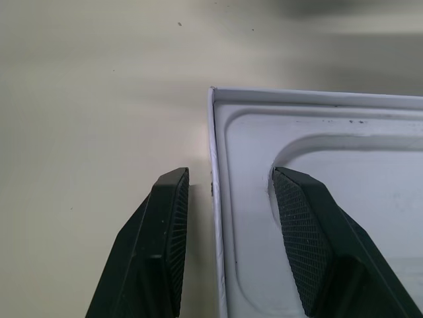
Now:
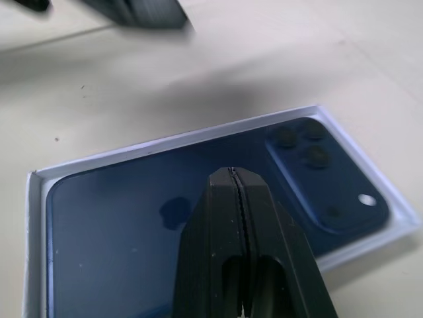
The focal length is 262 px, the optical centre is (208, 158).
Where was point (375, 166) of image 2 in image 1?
out of view
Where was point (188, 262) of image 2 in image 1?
on the gripper
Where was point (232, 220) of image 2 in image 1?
on the gripper
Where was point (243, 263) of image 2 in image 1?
on the gripper
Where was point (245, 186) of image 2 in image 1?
on the gripper
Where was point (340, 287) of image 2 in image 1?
out of view
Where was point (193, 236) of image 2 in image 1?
on the gripper
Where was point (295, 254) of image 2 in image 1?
on the gripper
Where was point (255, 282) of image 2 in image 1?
on the gripper
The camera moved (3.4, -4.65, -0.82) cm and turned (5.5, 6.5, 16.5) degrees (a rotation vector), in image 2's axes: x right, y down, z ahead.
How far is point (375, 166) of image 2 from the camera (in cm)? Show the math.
In image 1: out of view, so can't triangulate
Depth ~ 17.0 cm
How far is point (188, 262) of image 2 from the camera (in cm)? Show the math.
In image 1: it moves with the camera, so can't triangulate
Depth ~ 5.9 cm
